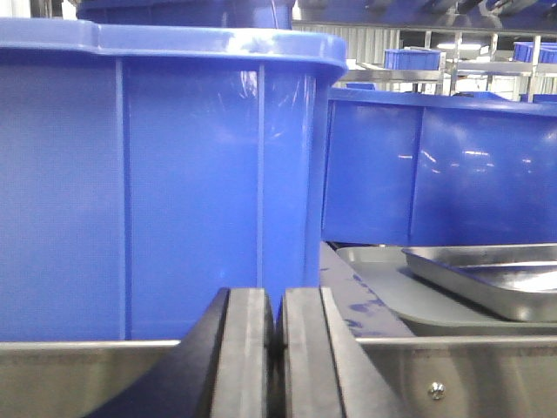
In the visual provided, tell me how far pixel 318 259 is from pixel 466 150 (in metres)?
0.324

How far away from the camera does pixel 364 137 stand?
500 millimetres

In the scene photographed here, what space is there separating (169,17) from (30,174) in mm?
514

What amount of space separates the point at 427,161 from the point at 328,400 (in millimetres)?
467

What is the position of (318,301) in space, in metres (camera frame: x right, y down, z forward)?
(0.012, 0.027, 0.104)

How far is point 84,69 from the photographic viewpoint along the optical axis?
21.6 cm

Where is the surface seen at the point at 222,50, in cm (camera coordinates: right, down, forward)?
(-2.3, -6.9, 21.2)

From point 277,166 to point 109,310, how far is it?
0.392 ft

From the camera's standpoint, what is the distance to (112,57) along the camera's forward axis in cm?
21.4

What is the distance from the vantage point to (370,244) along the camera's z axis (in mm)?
509

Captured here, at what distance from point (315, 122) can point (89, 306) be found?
160mm

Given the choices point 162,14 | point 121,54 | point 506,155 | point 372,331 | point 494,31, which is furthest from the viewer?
point 494,31

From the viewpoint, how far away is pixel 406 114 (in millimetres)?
497

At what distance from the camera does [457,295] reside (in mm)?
382

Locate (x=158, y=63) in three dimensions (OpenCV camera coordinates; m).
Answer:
(-0.055, -0.064, 0.218)

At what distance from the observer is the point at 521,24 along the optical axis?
0.869 metres

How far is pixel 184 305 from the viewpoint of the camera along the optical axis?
0.783 feet

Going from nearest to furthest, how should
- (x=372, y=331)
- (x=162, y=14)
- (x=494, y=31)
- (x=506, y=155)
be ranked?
(x=372, y=331)
(x=506, y=155)
(x=162, y=14)
(x=494, y=31)

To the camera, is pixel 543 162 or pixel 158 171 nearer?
pixel 158 171

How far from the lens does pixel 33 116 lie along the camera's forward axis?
21.9cm

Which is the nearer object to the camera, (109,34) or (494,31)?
(109,34)

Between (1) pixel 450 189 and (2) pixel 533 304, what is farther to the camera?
(1) pixel 450 189

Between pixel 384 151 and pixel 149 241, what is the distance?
341 mm
